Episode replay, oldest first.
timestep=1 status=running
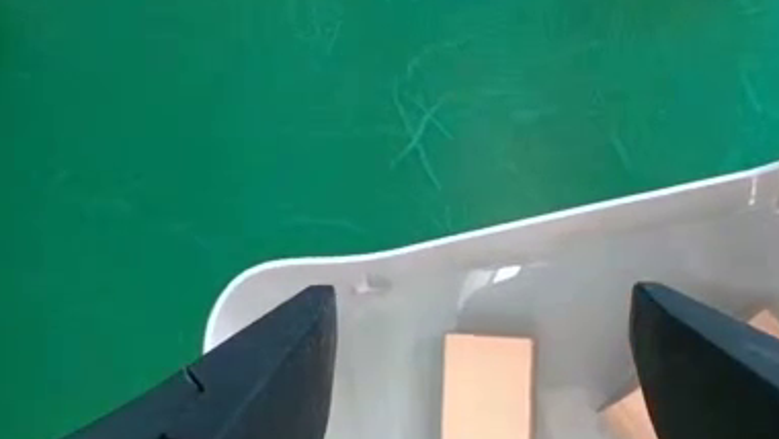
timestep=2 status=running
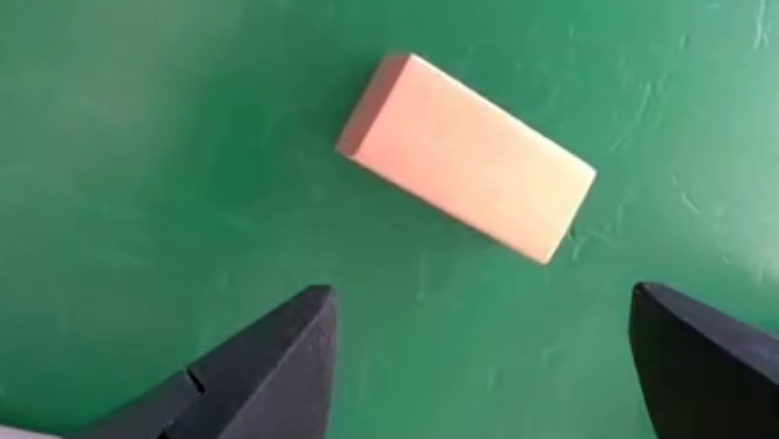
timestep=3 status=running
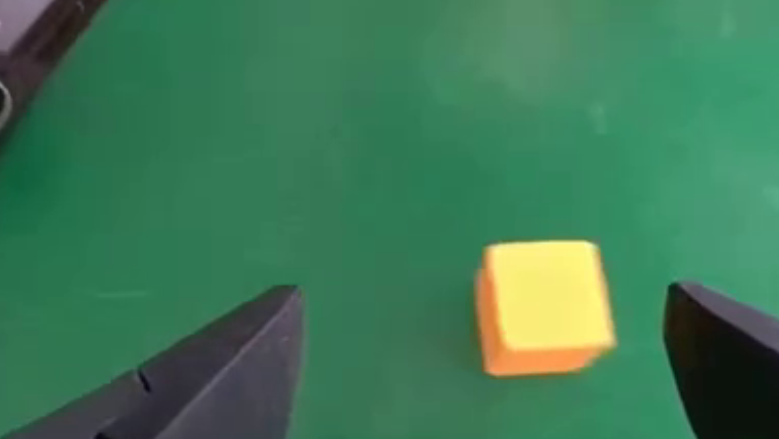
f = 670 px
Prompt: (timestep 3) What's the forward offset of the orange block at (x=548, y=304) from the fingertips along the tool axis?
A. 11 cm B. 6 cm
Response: B.

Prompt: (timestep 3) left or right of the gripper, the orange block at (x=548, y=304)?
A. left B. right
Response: B.

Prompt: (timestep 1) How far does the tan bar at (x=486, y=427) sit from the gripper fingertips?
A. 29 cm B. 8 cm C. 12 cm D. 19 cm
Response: C.

